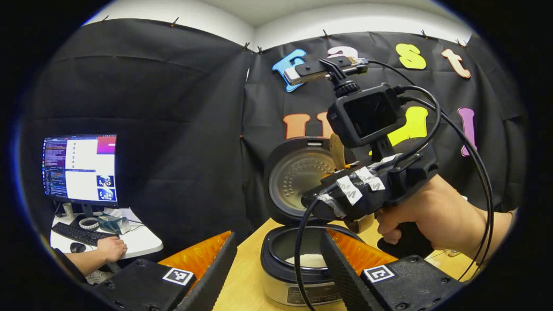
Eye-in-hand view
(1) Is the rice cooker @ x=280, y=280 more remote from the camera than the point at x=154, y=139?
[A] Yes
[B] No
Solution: B
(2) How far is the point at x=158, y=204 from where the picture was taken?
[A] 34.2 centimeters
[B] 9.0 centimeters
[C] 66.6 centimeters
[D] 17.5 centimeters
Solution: C
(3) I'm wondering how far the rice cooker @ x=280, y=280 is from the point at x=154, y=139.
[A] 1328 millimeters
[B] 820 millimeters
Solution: B
